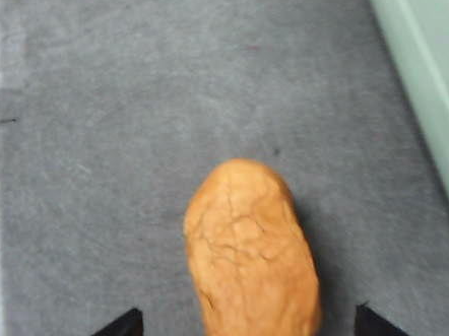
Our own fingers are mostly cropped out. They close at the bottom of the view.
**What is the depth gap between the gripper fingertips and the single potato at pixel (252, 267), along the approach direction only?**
It's 5.0 cm.

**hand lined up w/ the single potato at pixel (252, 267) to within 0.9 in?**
Yes.

